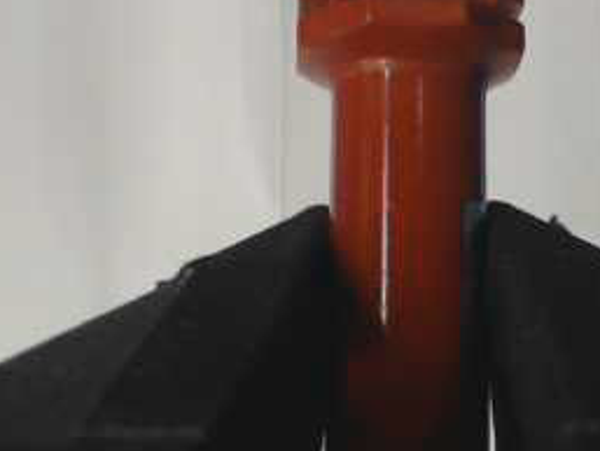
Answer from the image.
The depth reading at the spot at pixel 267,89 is 26.1 cm.
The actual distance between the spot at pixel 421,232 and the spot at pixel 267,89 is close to 11.5 cm.
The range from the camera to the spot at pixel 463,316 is 14.9 cm.
